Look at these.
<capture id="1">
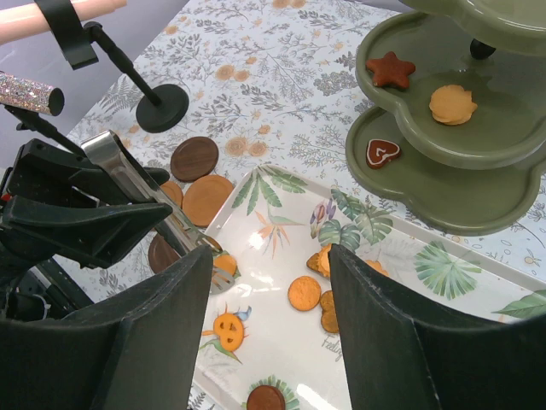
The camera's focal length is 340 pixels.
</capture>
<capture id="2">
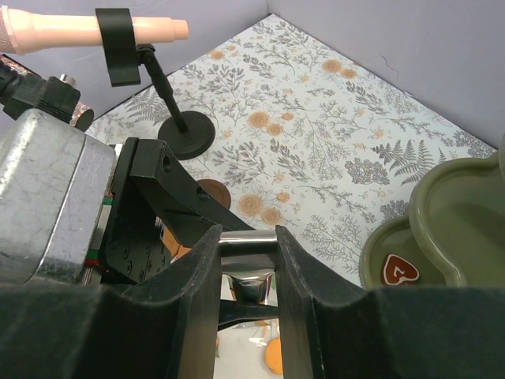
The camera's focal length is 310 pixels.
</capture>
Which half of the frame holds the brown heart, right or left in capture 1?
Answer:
Right.
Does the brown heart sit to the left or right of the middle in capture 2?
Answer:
Right.
